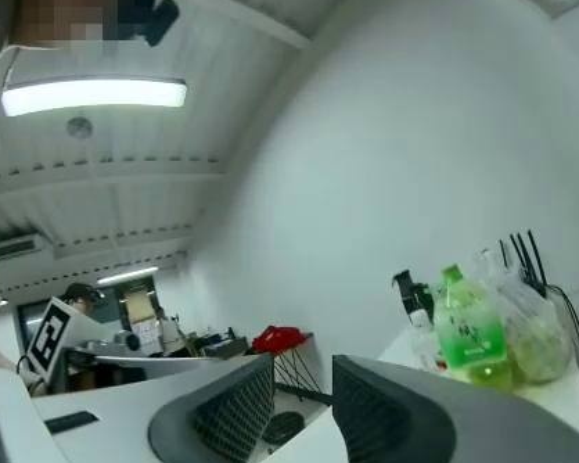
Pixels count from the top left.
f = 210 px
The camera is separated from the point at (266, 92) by 1.76 m.
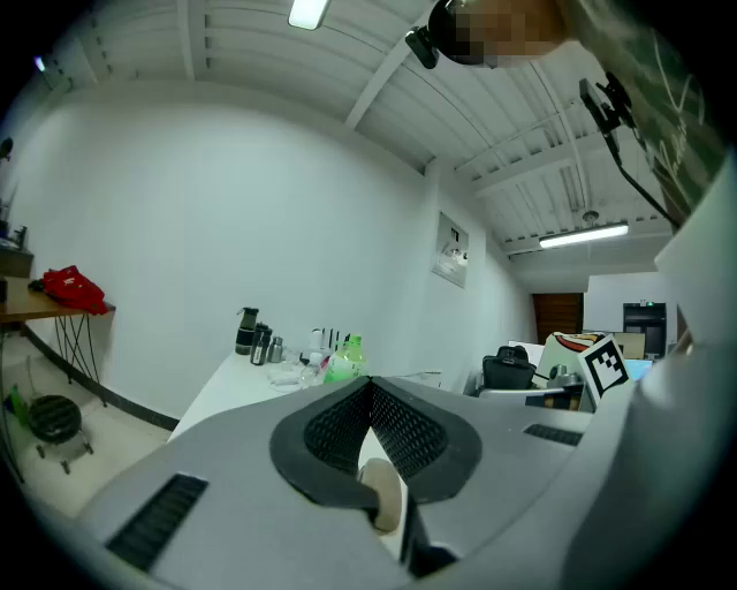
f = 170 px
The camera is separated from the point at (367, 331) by 1.28 m.
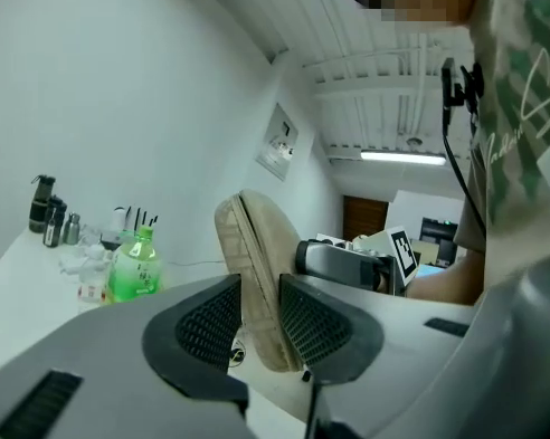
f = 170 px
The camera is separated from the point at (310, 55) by 1.29 m.
